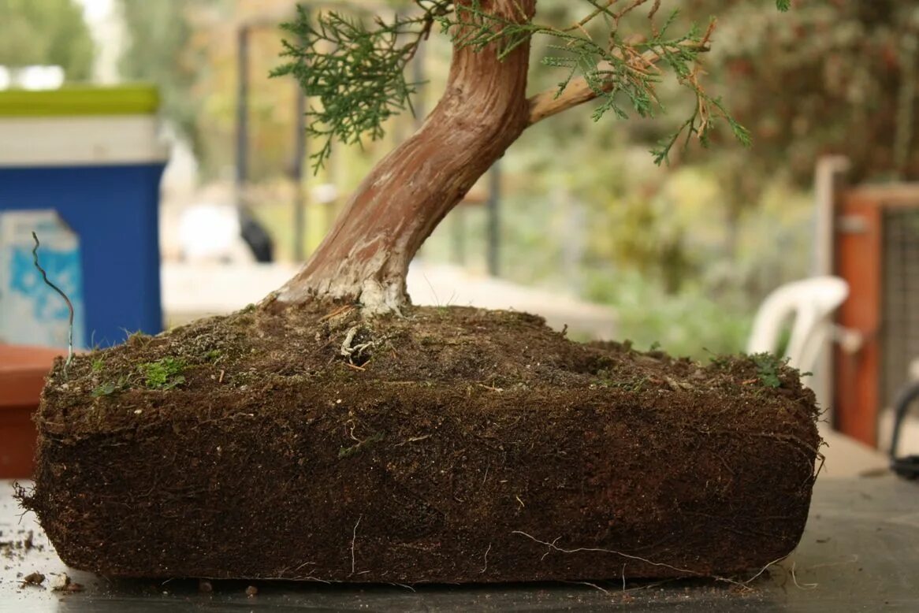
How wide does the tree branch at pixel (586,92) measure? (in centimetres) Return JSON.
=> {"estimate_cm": 1.3}
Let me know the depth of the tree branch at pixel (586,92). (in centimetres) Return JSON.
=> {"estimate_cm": 85.1}
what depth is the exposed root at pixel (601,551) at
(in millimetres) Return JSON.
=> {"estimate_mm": 770}
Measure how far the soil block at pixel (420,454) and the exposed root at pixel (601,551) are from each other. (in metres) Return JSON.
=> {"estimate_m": 0.096}
